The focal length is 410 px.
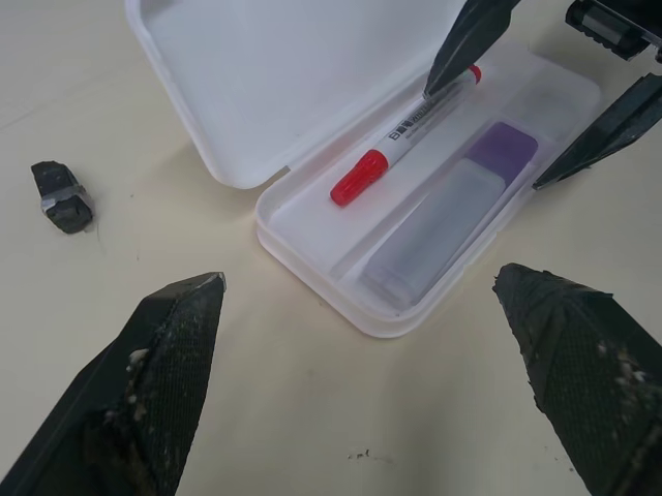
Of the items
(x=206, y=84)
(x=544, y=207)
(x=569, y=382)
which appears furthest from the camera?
(x=544, y=207)

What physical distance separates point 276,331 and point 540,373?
10.6 cm

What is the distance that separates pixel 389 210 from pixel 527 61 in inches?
6.09

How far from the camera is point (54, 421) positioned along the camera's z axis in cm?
5.6

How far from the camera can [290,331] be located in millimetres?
166

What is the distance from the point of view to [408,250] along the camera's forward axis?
0.184 meters

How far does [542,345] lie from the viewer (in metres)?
0.083

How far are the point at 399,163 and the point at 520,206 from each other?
0.207 ft

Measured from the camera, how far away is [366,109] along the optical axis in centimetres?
21.7

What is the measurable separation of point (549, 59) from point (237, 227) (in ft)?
0.744

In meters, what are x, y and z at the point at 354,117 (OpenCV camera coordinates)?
(0.012, -0.069, 0.212)

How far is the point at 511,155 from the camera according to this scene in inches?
8.33

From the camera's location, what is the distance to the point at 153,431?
2.49 inches

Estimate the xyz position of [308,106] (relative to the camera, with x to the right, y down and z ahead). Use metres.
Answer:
(-0.010, -0.067, 0.190)

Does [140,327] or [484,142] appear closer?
[140,327]

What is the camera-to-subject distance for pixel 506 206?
197 millimetres

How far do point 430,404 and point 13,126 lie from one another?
273 mm

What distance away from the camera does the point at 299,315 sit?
0.169m

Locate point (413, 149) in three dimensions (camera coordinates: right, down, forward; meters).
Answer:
(0.044, -0.054, 0.216)

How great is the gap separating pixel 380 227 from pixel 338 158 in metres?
0.046

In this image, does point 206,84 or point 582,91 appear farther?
point 582,91

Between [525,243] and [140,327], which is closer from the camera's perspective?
[140,327]

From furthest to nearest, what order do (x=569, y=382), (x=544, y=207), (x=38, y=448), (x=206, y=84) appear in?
(x=544, y=207)
(x=206, y=84)
(x=569, y=382)
(x=38, y=448)
